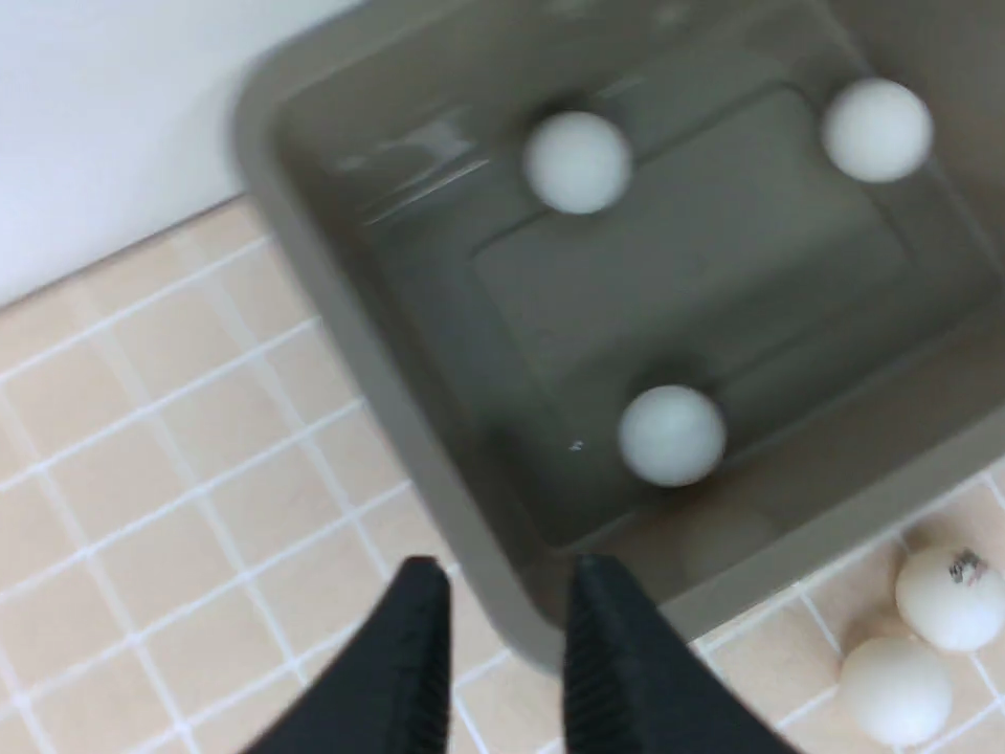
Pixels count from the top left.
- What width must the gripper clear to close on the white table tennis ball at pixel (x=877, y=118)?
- ~45mm.
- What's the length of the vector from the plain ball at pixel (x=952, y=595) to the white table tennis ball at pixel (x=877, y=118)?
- ~194mm.
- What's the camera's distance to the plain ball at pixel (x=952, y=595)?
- ~360mm.
